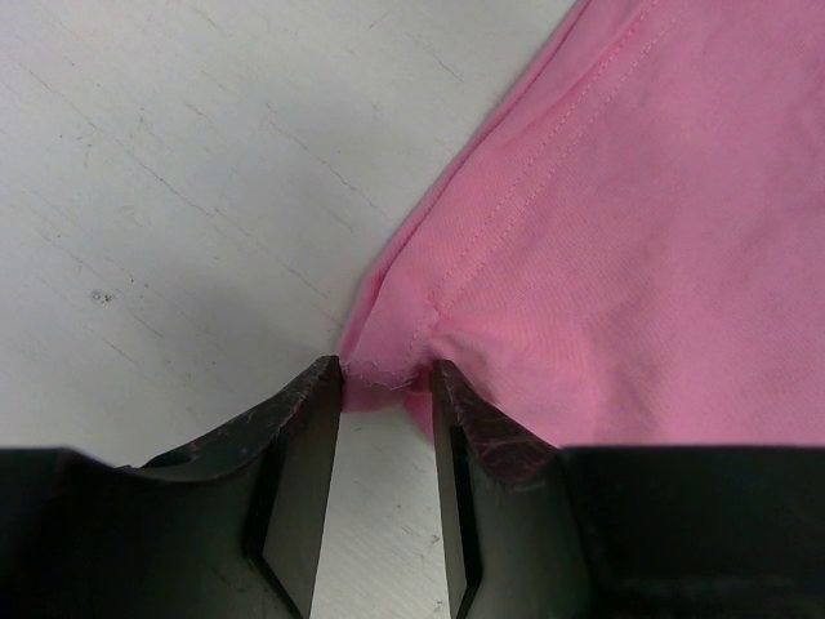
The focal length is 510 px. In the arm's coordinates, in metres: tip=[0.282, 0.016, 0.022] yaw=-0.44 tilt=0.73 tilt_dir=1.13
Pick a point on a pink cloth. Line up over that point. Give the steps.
Pink cloth: pixel (611, 261)
Where the gripper would land: (385, 367)
Offset right in the image ≈ 0.068 m
Offset up in the image ≈ 0.032 m
Image right, in the arm's axes = (cos(yaw), sin(yaw)) = (cos(-0.44), sin(-0.44)) = (0.905, -0.426)
Image up, in the arm's axes = (-sin(yaw), cos(yaw)) = (0.426, 0.905)
Move = offset right × image right + offset up × image up = 0.068 × (0.905, -0.426) + 0.032 × (0.426, 0.905) = (0.075, 0.000) m
New position = tip + move = (0.282, 0.016) + (0.075, 0.000) = (0.357, 0.016) m
Distance to move = √(0.075² + 0.000²) = 0.075 m
Already lined up (within 0.02 m)? 0.075 ≥ 0.02, so no
